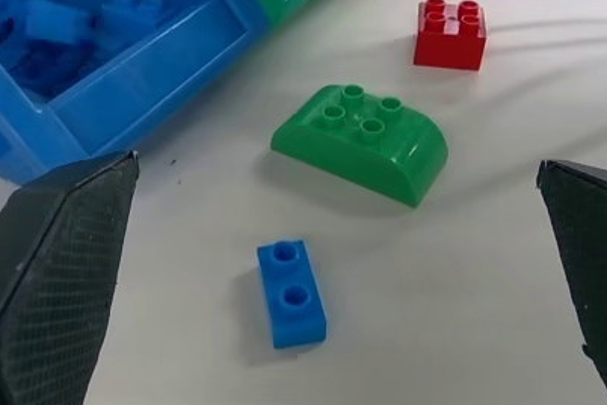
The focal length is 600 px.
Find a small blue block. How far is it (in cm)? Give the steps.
Position in the image: (295, 309)
Opposite edges: (283, 240), (302, 343)
Size in pixels = sqrt((302 - 283)^2 + (343 - 240)^2) = 105 px
Real size: about 3.3 cm
Depth = focal length * real size / size in pixels = 600 * 3.3 / 105 = 18.9 cm
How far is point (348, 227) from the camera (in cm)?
22.1
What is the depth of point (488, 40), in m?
0.322
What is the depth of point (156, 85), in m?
0.225
